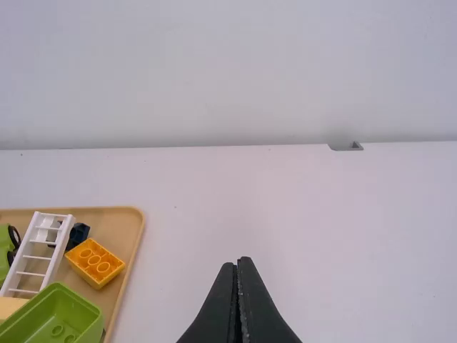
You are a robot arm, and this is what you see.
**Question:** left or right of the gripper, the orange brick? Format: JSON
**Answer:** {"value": "left"}

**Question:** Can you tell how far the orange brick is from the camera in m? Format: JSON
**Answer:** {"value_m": 0.292}

